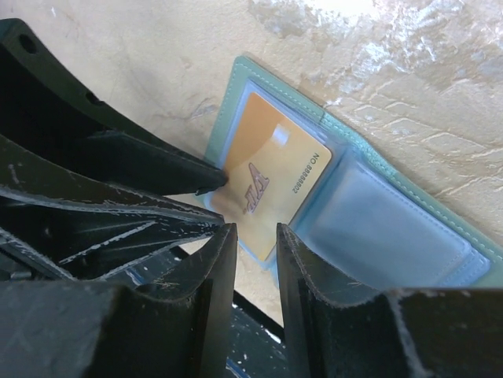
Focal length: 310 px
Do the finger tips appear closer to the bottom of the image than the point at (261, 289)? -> no
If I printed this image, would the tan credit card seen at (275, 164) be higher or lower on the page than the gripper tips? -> higher
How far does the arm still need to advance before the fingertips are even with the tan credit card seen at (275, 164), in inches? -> about 1.5 inches
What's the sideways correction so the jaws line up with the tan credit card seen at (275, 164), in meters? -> 0.011 meters to the right
